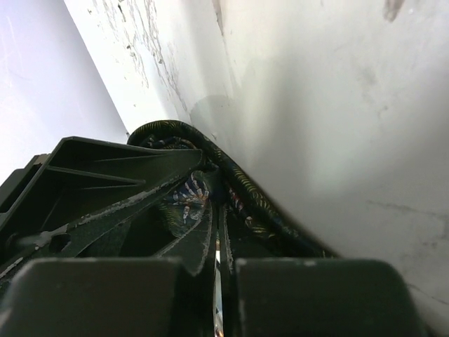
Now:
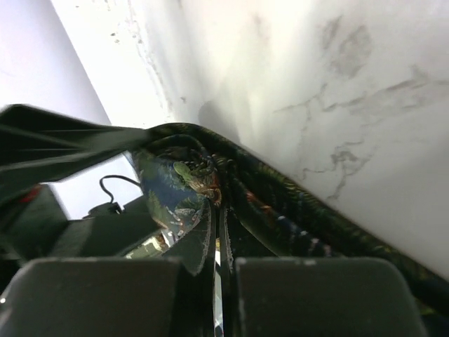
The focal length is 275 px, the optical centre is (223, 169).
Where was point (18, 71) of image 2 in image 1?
[33, 75]
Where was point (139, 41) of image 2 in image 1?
[160, 61]
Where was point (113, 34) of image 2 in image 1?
[128, 47]
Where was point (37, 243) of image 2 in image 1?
hidden
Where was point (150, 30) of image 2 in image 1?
[175, 52]
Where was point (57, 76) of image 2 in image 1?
[72, 80]
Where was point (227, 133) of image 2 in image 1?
[275, 192]
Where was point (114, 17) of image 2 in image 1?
[130, 29]
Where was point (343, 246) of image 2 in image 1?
moved
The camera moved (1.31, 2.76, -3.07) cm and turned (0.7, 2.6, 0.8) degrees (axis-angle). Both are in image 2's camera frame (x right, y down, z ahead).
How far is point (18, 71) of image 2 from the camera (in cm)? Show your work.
In image 1: (33, 75)
Lens distortion: small
Corrected for the turn = (33, 75) rotated by (-0.7, -2.6, -0.8) degrees = (13, 78)
Shift in y = 78 - 71 = 7 px, too small to triangulate
Estimated depth ~ 58.2 cm
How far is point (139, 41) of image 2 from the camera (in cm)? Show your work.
In image 1: (160, 61)
Lens distortion: small
Corrected for the turn = (160, 61) rotated by (-0.7, -2.6, -0.8) degrees = (146, 65)
Shift in y = 65 - 41 = 24 px
Pixels from centre = 65 - 169 = -104 px
Depth = (focal length * move down - pixels from centre * move ahead) / shift = (275 * 2.76 - (-104) * (-3.07)) / 24 = (759 - 319.28) / 24 = 439.72 / 24 = 18.3 cm
